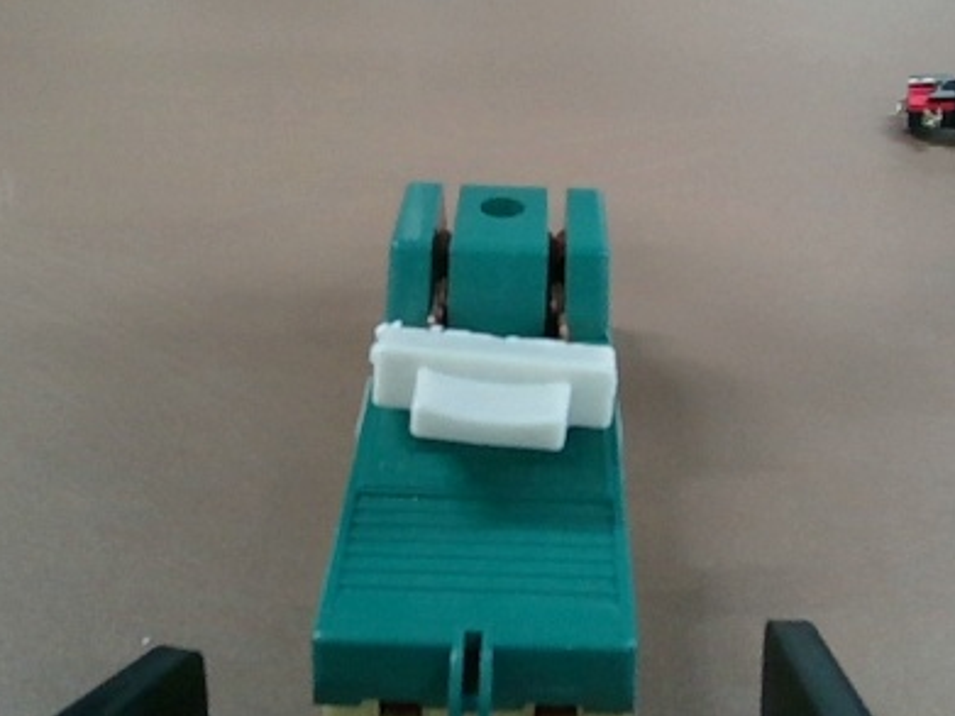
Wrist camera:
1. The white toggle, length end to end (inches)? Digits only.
1.5
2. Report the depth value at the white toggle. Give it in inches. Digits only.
5.7
